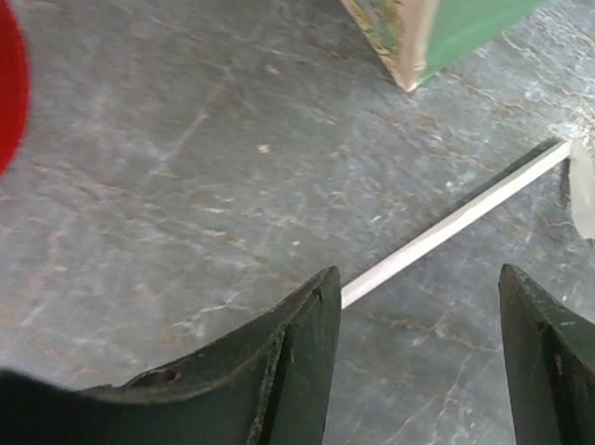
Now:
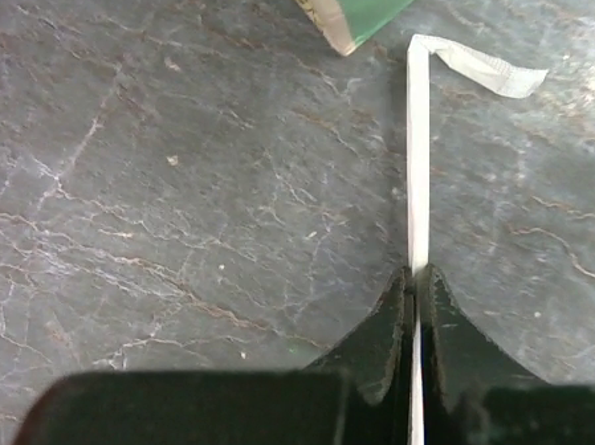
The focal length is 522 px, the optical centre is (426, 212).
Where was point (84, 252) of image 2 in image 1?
[178, 224]
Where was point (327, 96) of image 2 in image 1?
[399, 101]
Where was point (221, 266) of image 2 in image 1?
[295, 242]
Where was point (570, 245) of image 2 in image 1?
[594, 238]
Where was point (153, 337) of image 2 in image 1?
[228, 303]
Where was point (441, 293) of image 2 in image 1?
on the gripper
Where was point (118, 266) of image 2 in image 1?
[206, 238]
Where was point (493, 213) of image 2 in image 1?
[531, 207]
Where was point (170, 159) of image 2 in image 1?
[261, 147]
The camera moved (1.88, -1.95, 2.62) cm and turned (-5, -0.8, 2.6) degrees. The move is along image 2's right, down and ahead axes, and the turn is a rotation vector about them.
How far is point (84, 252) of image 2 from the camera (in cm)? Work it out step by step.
Same point in image 1: (178, 224)
Lens distortion: small
Corrected for the turn = (178, 224) rotated by (5, 0.8, -2.6) degrees = (186, 190)
Parallax in x = 186 - 84 = 102 px
Pixels from centre = 186 - 426 = -240 px
Depth = (focal length * move right - pixels from centre * move ahead) / parallax = (522 * 1.88 - (-240) * 2.62) / 102 = (981.36 - (-628.8)) / 102 = 1610.16 / 102 = 15.8 cm
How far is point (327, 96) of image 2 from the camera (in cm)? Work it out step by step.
Same point in image 1: (399, 101)
Lens distortion: small
Corrected for the turn = (399, 101) rotated by (5, 0.8, -2.6) degrees = (400, 54)
Parallax in x = 400 - 327 = 73 px
Pixels from centre = 400 - 426 = -26 px
Depth = (focal length * move right - pixels from centre * move ahead) / parallax = (522 * 1.88 - (-26) * 2.62) / 73 = (981.36 - (-68.12)) / 73 = 1049.48 / 73 = 14.4 cm
